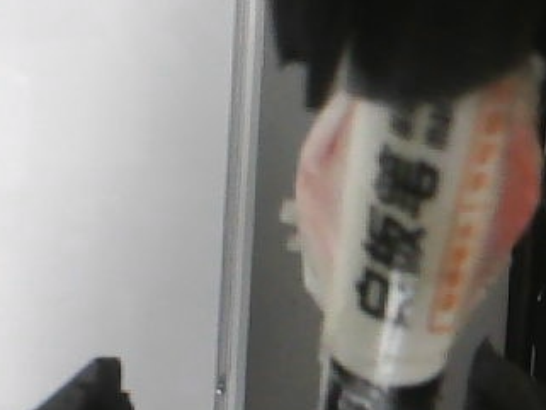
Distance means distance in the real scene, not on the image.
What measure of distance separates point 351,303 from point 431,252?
12 millimetres

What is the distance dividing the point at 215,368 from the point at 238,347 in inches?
0.58

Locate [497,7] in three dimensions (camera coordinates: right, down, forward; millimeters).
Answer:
(18, -16, 66)

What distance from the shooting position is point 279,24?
0.237 ft

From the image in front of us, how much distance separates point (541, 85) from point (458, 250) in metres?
0.019

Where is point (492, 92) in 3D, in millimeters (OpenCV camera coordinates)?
(20, -10, 74)

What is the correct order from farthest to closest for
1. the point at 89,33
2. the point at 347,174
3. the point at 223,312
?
the point at 223,312
the point at 89,33
the point at 347,174

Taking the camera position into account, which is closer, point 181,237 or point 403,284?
point 403,284

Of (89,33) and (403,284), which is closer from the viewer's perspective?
(403,284)

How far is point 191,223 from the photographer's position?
1.187 feet

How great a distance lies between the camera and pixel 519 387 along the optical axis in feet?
0.345

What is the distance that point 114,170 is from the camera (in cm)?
33.1

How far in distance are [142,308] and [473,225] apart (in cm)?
27.0

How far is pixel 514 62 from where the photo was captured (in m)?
0.071

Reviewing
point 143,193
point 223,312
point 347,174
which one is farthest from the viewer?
point 223,312

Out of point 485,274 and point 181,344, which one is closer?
point 485,274

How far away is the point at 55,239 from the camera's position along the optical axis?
31.0 centimetres

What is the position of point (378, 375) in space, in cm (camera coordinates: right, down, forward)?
(1.2, 2.0, 9.5)

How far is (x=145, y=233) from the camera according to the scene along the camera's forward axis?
34.2cm

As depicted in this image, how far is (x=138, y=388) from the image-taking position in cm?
34.0

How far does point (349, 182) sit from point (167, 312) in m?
0.275

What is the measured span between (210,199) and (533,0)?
30.9cm

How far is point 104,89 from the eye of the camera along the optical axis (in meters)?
0.326
